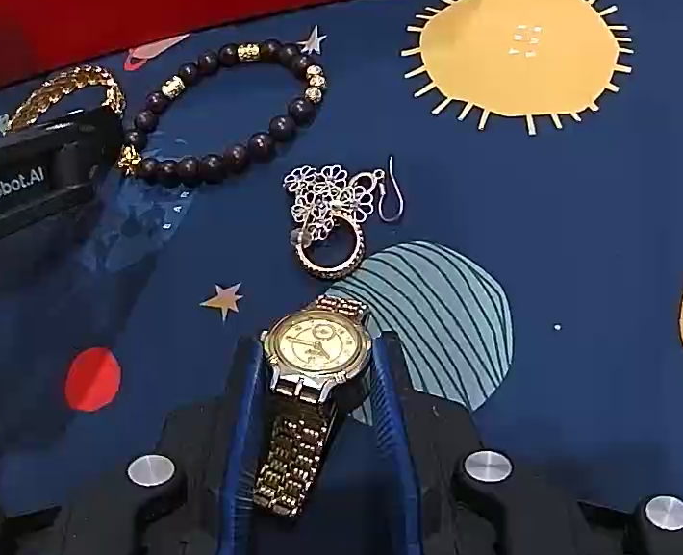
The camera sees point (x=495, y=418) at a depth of 12.3 centimetres.
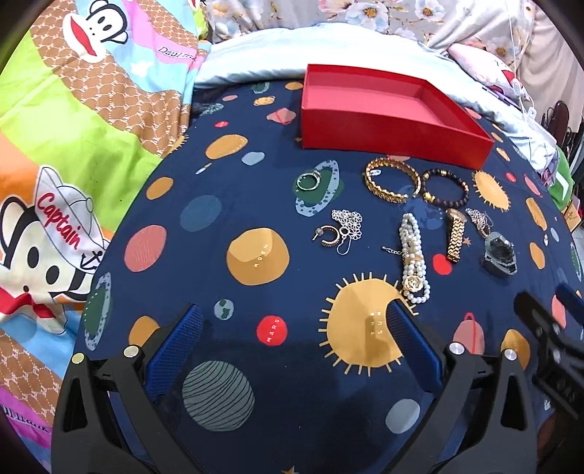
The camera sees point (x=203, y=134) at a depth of 27.6 centimetres.
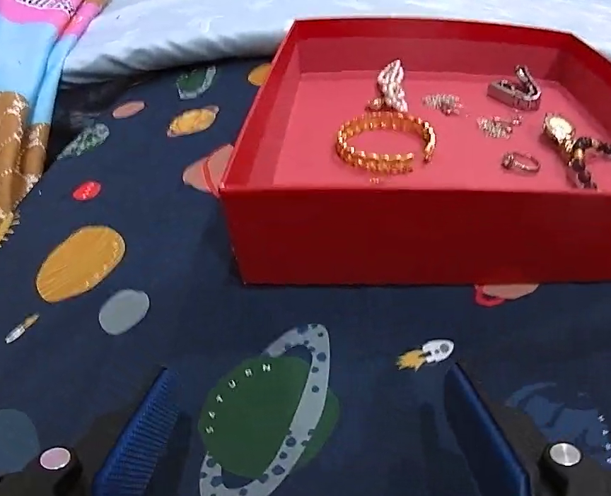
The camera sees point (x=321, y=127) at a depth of 27.1 centimetres.
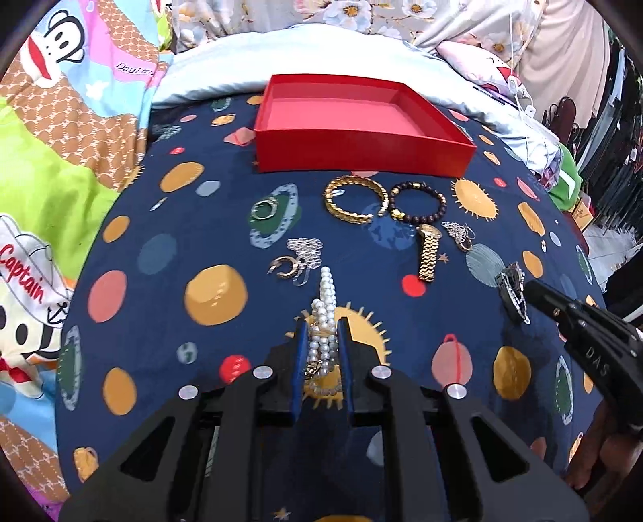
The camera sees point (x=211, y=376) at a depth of 13.1 centimetres.
